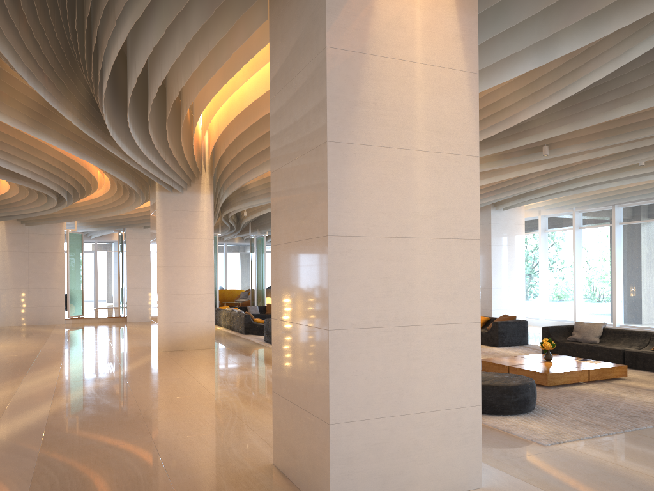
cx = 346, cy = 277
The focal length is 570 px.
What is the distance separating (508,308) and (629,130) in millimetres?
9257

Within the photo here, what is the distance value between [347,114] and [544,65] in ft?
10.8

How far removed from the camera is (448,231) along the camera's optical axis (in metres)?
4.15

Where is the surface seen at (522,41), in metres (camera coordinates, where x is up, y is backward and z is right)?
(2.07, -4.96, 1.54)

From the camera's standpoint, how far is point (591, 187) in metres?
12.8

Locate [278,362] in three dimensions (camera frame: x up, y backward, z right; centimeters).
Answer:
(-70, -471, -56)

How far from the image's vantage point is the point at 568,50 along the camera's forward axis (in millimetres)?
4843

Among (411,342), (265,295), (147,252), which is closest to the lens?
(411,342)

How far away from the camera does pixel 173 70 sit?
6.88m

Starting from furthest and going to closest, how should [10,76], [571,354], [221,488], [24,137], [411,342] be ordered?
[571,354] → [24,137] → [10,76] → [221,488] → [411,342]

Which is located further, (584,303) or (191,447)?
(584,303)

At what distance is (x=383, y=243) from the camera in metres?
3.93

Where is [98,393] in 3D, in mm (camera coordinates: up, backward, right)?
(-1618, -7958, -3484)

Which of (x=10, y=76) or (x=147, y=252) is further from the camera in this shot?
(x=147, y=252)

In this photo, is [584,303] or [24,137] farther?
[584,303]

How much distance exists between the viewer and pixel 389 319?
3943mm

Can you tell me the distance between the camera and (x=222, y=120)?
29.3 feet

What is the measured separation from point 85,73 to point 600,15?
205 inches

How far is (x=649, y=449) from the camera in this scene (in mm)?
5201

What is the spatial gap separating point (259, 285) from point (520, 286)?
1163 centimetres

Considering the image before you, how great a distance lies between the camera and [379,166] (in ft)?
12.8

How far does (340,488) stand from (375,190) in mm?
2024

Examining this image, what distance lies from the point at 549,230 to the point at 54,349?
14263 millimetres
